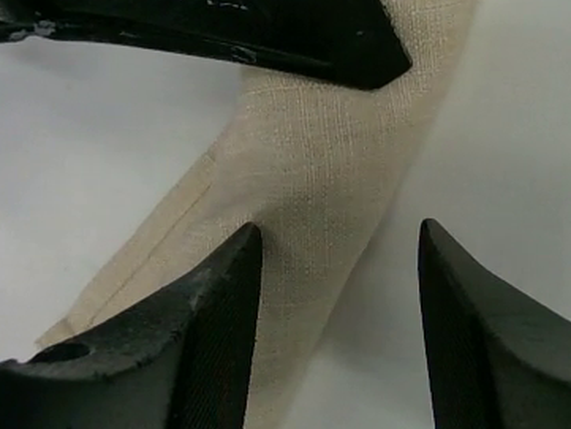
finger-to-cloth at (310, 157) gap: 21 millimeters
